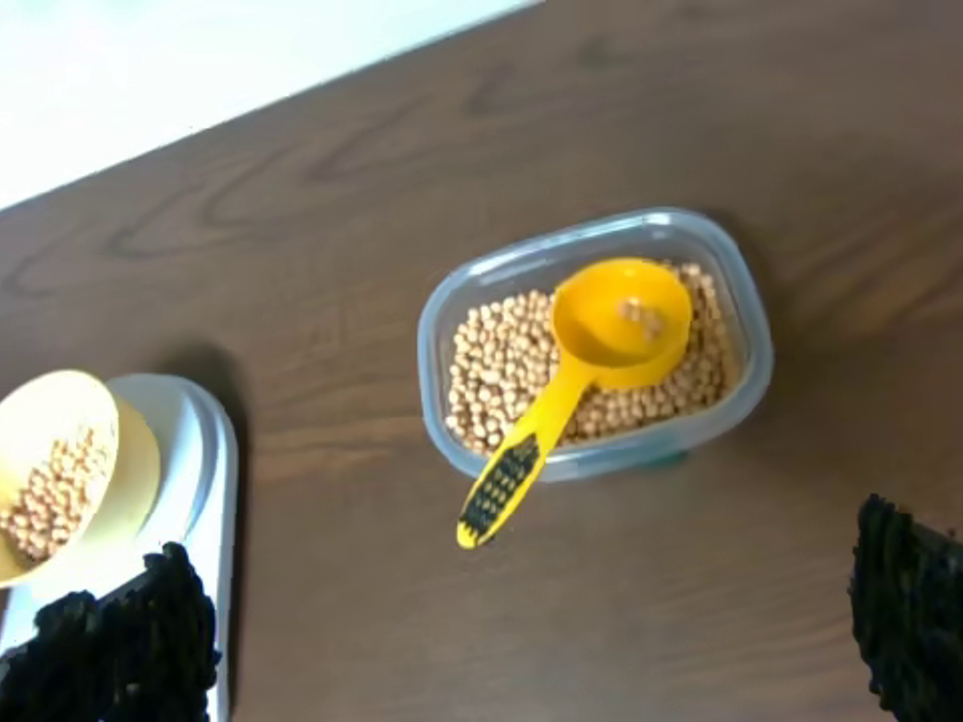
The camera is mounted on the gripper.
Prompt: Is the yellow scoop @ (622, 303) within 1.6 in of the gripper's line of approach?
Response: No

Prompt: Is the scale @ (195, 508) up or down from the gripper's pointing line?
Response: Down

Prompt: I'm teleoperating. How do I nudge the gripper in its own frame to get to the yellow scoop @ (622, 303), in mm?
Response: Right: 56 mm / down: 39 mm / forward: 235 mm

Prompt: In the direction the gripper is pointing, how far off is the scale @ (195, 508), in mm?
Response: 232 mm

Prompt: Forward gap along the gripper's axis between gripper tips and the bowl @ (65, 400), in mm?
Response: 264 mm

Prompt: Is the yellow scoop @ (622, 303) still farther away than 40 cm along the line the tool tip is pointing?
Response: No

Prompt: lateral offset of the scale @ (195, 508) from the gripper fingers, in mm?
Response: Left: 182 mm

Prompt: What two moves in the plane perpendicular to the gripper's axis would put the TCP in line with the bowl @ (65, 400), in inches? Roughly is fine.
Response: Left: 10 in / down: 4 in

